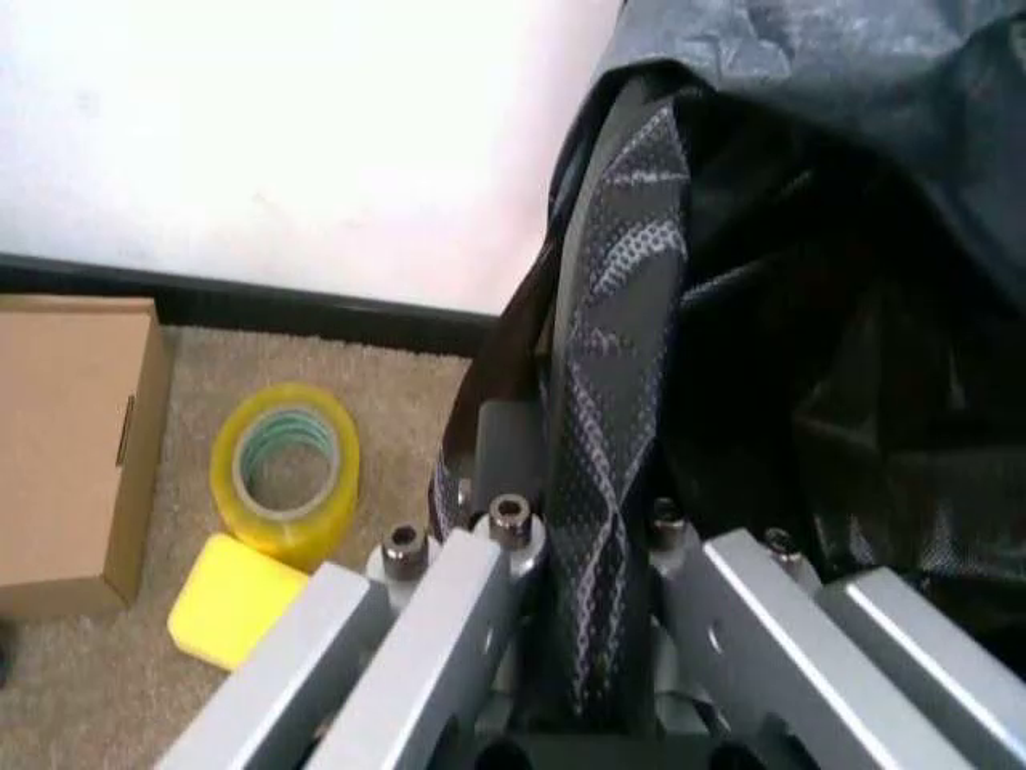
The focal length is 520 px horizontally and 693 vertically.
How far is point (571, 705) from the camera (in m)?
0.086
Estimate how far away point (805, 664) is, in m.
0.064
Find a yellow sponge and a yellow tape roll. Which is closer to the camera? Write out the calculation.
Yellow sponge: pixel (236, 592), depth ≈ 39.9 cm
Yellow tape roll: pixel (290, 413), depth ≈ 47.6 cm
Compare the depths: 39.9 < 47.6
Closer: yellow sponge
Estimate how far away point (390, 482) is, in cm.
48.7
